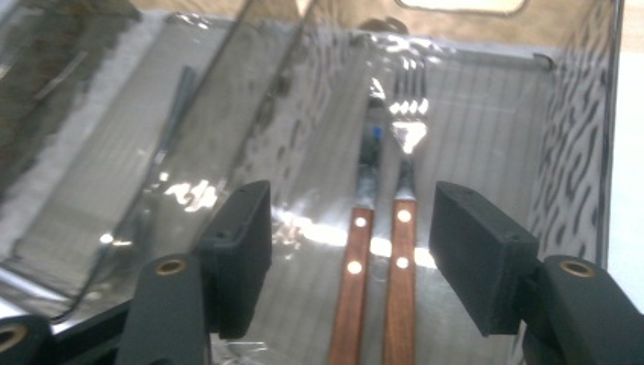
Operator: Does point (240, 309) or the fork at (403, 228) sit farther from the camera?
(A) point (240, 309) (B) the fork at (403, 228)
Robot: B
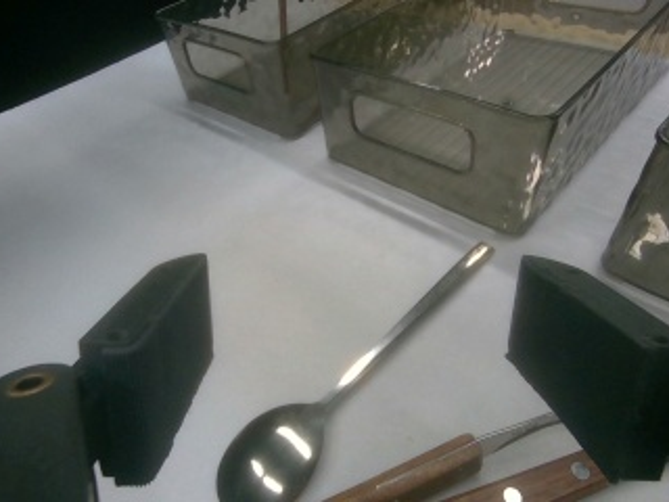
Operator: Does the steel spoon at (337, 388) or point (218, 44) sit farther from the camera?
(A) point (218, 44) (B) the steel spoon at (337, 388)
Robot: A
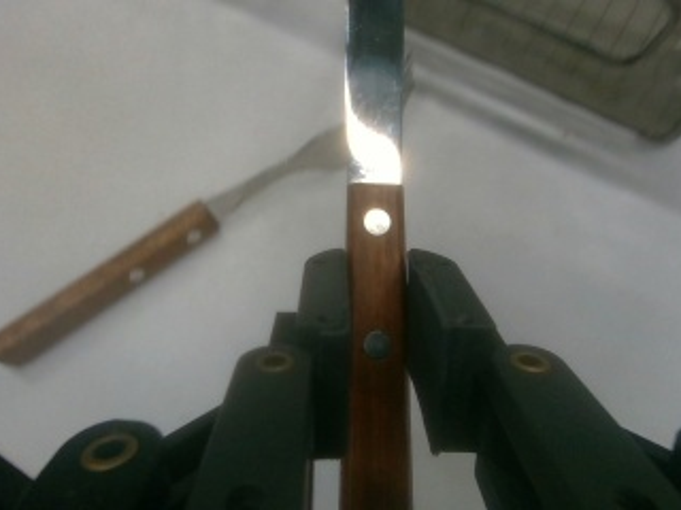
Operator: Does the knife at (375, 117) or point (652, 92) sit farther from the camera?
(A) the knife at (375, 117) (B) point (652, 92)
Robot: B
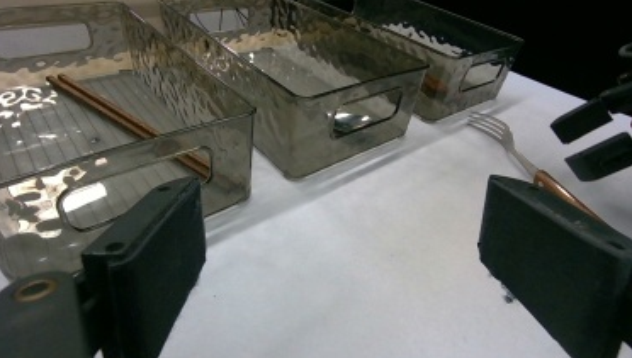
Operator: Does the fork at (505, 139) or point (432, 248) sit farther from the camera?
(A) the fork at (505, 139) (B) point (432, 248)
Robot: A
